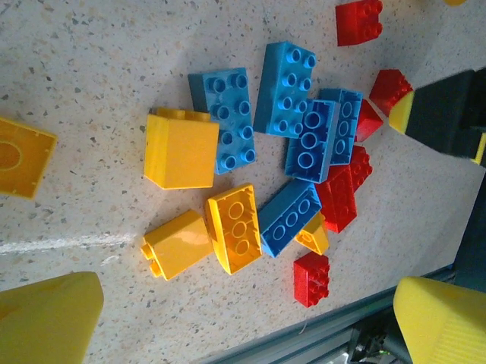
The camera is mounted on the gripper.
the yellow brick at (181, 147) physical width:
4 centimetres
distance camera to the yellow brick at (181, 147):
16 centimetres
